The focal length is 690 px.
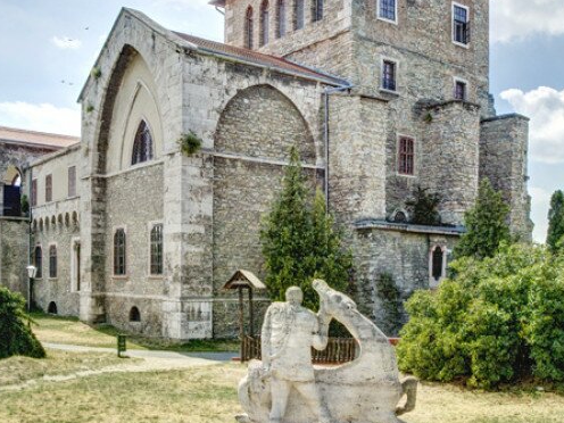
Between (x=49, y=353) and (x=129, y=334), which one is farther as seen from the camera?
(x=129, y=334)

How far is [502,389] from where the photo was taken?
12522mm

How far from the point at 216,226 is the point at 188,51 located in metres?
5.36

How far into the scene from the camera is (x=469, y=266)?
570 inches

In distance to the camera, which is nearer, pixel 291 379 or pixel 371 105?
pixel 291 379

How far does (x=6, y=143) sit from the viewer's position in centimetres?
3600

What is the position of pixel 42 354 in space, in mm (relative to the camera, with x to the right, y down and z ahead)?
(-5303, 3156, 16211)

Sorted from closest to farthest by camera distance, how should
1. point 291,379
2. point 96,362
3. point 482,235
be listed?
point 291,379 < point 96,362 < point 482,235

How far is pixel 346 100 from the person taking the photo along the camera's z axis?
23.1m

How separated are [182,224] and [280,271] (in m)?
3.15

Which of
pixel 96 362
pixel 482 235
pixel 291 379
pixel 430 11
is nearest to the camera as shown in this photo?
pixel 291 379

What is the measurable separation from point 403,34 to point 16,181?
68.6ft

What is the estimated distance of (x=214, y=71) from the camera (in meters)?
21.4

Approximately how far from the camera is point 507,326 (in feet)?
42.0

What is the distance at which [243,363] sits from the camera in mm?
16546

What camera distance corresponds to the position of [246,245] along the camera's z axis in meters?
21.9

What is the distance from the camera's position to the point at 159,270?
892 inches

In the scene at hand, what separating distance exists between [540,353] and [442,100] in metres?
16.3

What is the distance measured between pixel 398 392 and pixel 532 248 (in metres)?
8.52

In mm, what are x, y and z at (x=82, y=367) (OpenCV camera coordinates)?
(-4203, 3294, 15374)

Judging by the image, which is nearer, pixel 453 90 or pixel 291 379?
pixel 291 379

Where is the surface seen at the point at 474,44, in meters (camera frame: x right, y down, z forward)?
(8.38, -7.25, 29.29)

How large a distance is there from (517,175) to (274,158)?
11038 mm
